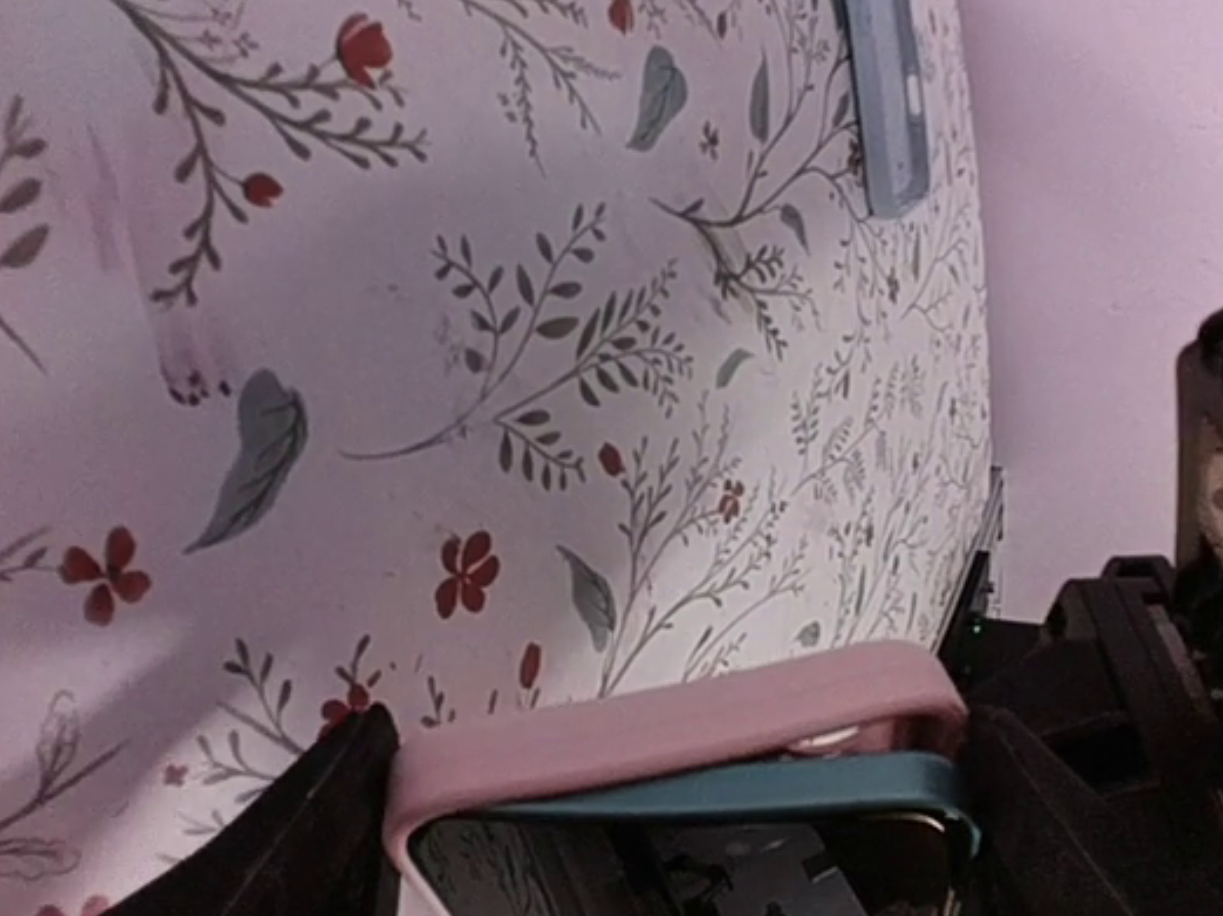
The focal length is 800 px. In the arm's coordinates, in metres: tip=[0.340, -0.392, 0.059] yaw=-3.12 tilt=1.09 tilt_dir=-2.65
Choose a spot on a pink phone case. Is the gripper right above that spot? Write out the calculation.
Pink phone case: at (882, 694)
Spot straight below the gripper: (677, 761)
Error right in the image ≈ 0.004 m
Error up in the image ≈ 0.013 m
Image right, in the arm's axes = (cos(yaw), sin(yaw)) = (cos(-3.12), sin(-3.12)) = (-1.000, -0.022)
Image up, in the arm's axes = (-sin(yaw), cos(yaw)) = (0.022, -1.000)
Move = error right × image right + error up × image up = 0.004 × (-1.000, -0.022) + 0.013 × (0.022, -1.000) = (-0.004, -0.013) m
Target = tip + move = (0.340, -0.392) + (-0.004, -0.013) = (0.336, -0.405) m
Length of the move = √((-0.004)² + (-0.013)²) = 0.014 m
Lined up (within 0.02 m)? 0.014 < 0.02, so yes
